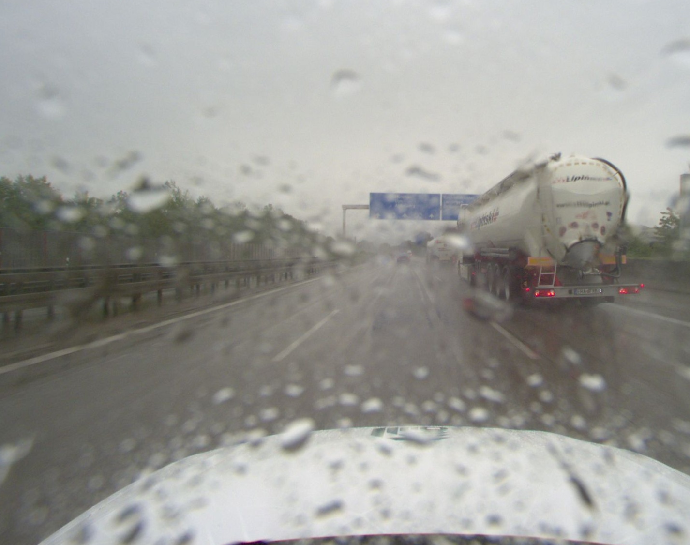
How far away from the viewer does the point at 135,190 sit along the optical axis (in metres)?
62.0

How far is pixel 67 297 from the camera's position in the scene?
11.5 meters

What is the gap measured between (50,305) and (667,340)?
1305 centimetres

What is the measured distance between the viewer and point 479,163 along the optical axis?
6252cm

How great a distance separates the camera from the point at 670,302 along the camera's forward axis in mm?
8945

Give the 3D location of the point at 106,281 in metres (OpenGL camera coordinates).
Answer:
(-7.26, -0.24, -15.75)

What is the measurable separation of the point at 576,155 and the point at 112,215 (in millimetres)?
52587

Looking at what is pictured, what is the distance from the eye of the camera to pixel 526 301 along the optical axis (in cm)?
960

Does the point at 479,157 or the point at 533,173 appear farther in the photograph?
the point at 479,157

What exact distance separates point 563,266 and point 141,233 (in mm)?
50852

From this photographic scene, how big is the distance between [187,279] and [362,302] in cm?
5006

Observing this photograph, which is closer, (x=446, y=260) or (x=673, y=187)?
(x=673, y=187)

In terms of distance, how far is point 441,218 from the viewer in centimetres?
6449

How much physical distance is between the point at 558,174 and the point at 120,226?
1949 inches

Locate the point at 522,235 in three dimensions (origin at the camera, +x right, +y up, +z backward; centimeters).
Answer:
(389, 80, -971)

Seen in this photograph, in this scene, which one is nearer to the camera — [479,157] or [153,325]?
[153,325]

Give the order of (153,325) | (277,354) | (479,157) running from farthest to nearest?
(479,157) → (153,325) → (277,354)

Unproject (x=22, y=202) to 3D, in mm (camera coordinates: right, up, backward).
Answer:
(-25490, 5750, -41332)

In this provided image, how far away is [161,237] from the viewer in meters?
61.6

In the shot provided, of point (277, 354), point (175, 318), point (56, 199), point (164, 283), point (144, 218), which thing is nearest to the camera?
point (277, 354)

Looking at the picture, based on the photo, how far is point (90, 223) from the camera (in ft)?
157

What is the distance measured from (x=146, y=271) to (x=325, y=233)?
51668 millimetres

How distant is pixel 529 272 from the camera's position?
9673mm
